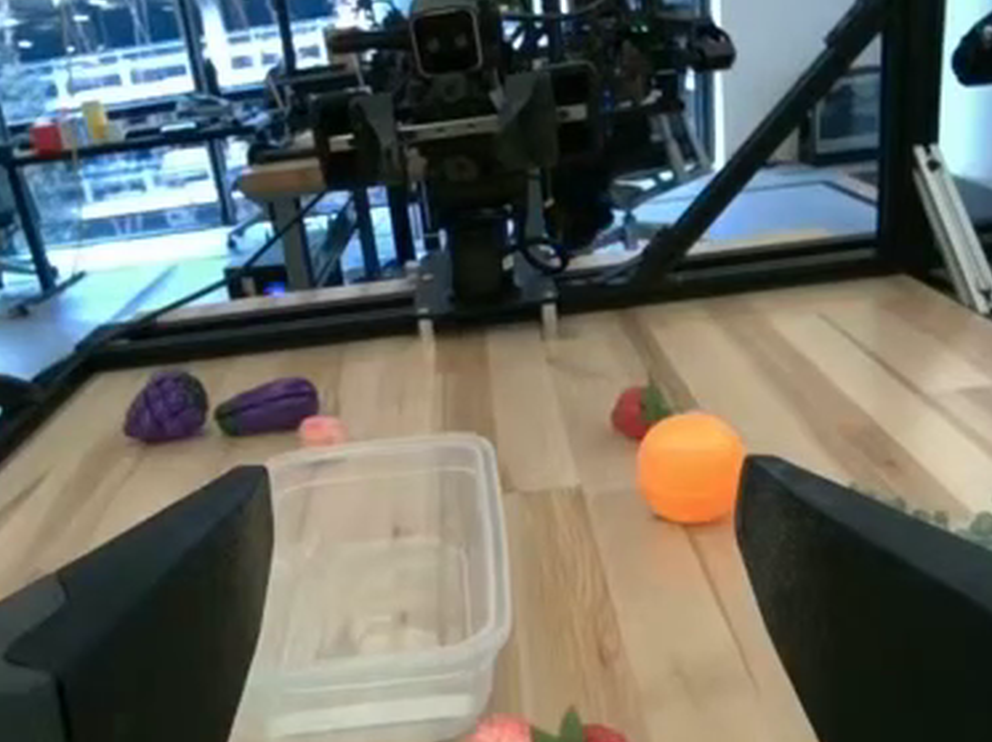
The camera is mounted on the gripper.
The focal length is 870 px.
How far does the TCP still need to travel forward to reach the level of the red strawberry @ (605, 740)? Measure in inches. Roughly is fine. Number only.
5
How far do the fingertips need to slide left or right to match up with the red strawberry @ (605, 740)? Measure in inches. Roughly is fine. Number only. Positive means left.
-2
